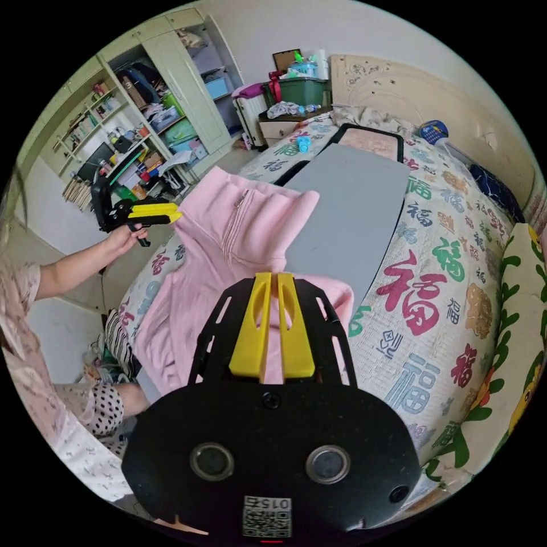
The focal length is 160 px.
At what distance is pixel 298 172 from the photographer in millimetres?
786

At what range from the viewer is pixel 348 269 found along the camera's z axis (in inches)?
20.15

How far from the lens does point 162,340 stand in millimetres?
566

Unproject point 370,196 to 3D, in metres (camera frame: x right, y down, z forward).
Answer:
(0.438, -0.380, 0.611)

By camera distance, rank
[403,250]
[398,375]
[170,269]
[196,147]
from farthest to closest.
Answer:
[196,147] → [170,269] → [403,250] → [398,375]

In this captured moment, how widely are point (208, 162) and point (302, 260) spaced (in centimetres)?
298.9

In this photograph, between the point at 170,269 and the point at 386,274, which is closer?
the point at 386,274

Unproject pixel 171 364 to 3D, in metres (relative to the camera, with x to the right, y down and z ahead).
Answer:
(-0.421, 0.348, 0.518)

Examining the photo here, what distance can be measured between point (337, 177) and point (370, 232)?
386 millimetres

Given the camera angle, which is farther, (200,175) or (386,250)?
(200,175)

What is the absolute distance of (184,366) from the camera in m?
0.498

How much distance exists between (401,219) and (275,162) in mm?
819

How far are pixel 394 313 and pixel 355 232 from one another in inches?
12.75

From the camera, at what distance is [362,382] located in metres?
0.375

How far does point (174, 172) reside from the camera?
6.378 ft

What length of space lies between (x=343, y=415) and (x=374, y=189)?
880 mm

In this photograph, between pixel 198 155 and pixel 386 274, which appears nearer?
pixel 386 274

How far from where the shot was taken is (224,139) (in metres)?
2.203

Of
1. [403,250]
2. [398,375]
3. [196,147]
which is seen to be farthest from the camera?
[196,147]

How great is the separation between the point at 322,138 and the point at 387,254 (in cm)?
110.2

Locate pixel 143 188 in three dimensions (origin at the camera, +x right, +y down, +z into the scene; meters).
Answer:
(-2.406, -1.657, 2.085)

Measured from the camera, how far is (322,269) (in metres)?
0.533

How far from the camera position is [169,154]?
1.754m
